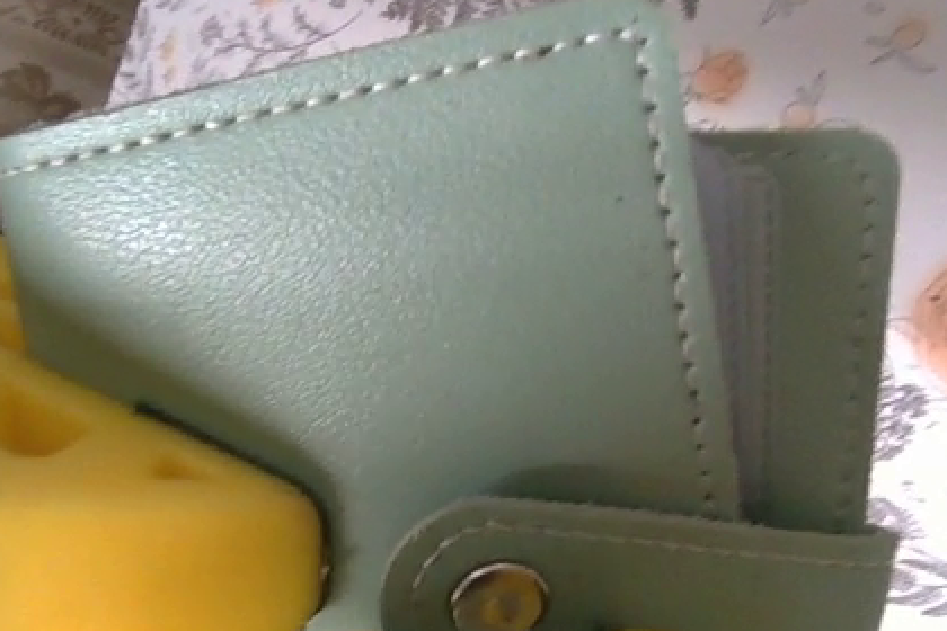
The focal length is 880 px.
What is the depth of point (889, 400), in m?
0.244
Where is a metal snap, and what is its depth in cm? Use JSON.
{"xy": [497, 605], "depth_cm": 8.4}
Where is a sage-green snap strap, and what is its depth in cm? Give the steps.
Location: (549, 573)
Endpoints: (386, 583), (884, 600)
Span in the image = √((884 - 386)² + (600 - 583)²) = 498 px
Real span ≈ 4.8 cm
Distance = focal length · real span / span in the image = 880 · 4.8 / 498 = 8.5 cm
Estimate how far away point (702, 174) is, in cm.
7.9
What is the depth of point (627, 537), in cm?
8.2
